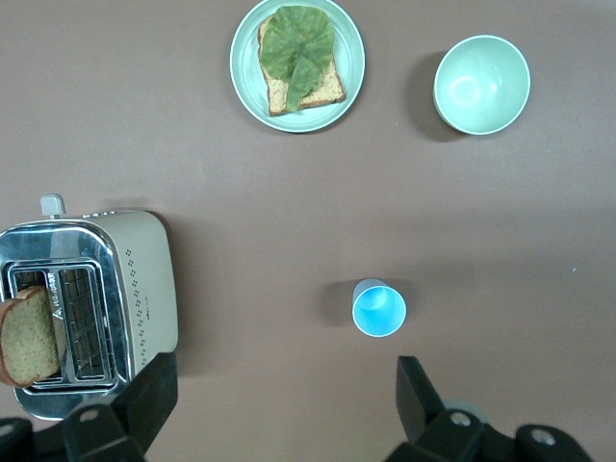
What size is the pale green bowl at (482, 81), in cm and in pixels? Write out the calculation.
Physical span ≈ 13.5 cm
Edge pixels: (482, 36), (482, 134)
Span in pixels = 134 − 36 = 98 px
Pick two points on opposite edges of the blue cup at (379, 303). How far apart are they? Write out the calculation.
Physical span ≈ 8.3 cm
Edge pixels: (379, 280), (379, 336)
Span in pixels = 336 − 280 = 56 px
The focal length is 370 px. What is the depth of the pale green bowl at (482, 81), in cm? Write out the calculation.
Depth = focal length × physical span / span in pixels = 370 × 13.5 / 98 = 51.0 cm
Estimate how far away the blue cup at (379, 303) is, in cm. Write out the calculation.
Depth = focal length × physical span / span in pixels = 370 × 8.3 / 56 = 54.8 cm
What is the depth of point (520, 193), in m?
0.598
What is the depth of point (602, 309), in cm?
62.5
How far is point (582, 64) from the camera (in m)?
0.569
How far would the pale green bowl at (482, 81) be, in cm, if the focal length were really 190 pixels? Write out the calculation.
Depth = focal length × physical span / span in pixels = 190 × 13.5 / 98 = 26.2 cm
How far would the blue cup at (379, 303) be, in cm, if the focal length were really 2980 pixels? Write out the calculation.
Depth = focal length × physical span / span in pixels = 2980 × 8.3 / 56 = 441.7 cm
